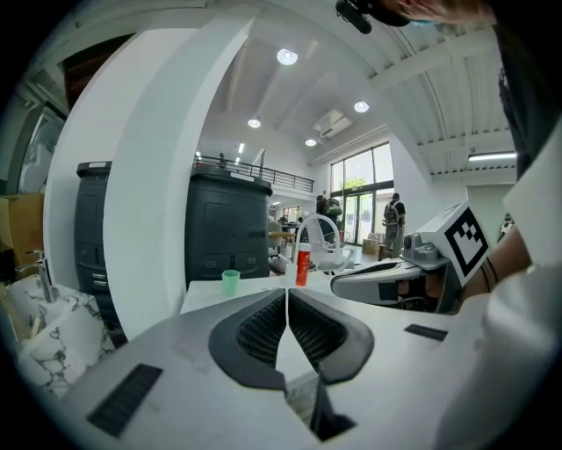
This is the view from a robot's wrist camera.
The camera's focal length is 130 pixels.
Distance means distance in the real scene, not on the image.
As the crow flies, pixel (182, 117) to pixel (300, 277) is 0.8m.
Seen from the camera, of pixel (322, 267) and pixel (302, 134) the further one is pixel (302, 134).
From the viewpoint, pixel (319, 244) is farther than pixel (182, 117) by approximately 1.0m.
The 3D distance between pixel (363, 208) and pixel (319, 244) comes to 5.0m.
